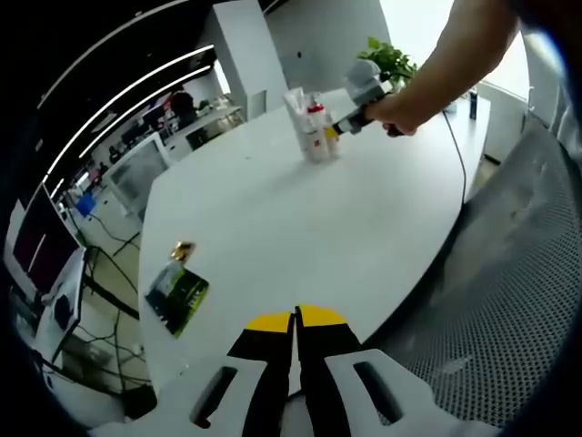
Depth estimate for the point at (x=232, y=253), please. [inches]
around 12.5 inches

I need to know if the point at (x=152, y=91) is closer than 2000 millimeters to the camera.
no

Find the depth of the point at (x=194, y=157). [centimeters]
around 87.2 centimeters

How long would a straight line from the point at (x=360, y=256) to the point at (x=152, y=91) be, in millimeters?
around 6375 millimeters

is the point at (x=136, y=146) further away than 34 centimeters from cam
yes

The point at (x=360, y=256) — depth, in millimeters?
around 251 millimeters

